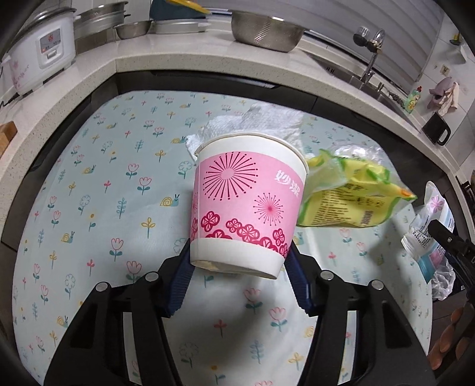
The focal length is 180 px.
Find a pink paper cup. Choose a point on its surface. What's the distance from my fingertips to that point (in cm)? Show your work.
Where the fingertips would meet: pixel (237, 240), depth ≈ 13.1 cm
Pink paper cup: pixel (249, 177), depth ≈ 9.8 cm
Forward = object depth - fingertip depth = 9.8 - 13.1 = -3.3 cm
Right of the fingertips ≈ 0.6 cm
Down from the fingertips ≈ -4.3 cm
Total distance = sqrt(forward^2 + right^2 + down^2) = sqrt((-3.3)^2 + 0.6^2 + (-4.3)^2) = 5.5 cm
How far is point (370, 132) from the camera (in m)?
0.433
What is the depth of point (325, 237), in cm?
18.9
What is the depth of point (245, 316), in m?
0.132
